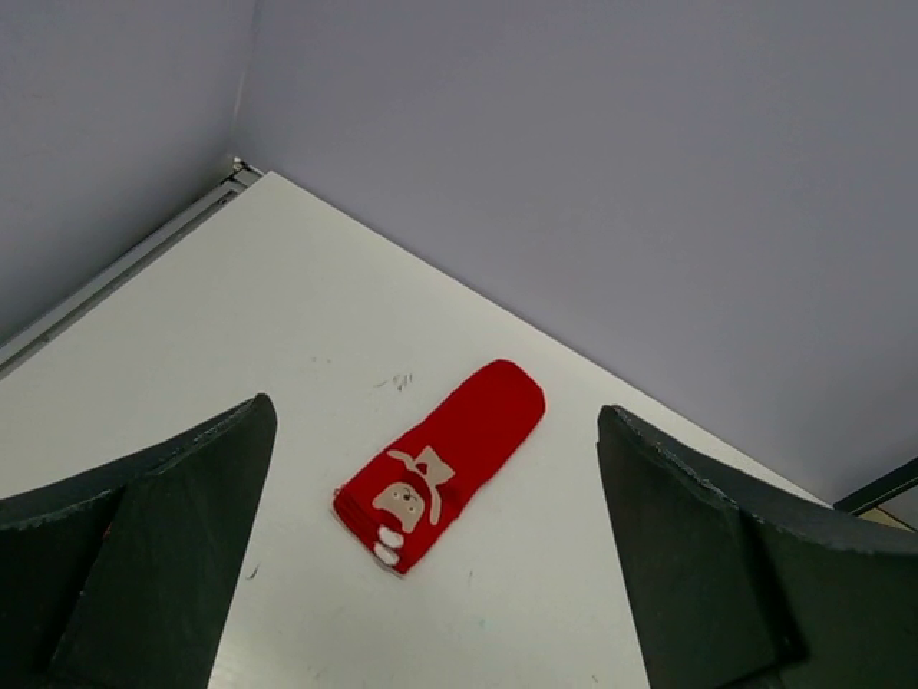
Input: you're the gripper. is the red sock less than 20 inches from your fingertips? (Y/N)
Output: Y.
